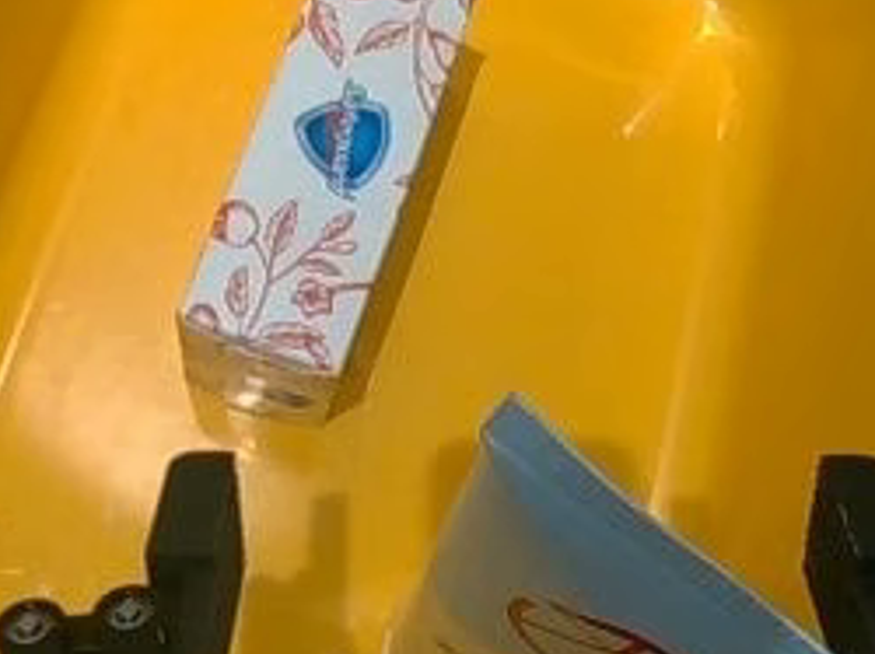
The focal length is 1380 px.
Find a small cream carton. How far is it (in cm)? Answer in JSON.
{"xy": [302, 232], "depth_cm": 28.4}
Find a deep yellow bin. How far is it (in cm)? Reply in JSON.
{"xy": [705, 239], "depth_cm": 36.7}
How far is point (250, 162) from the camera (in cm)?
28.7
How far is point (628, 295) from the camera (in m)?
0.361
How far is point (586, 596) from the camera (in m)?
0.168
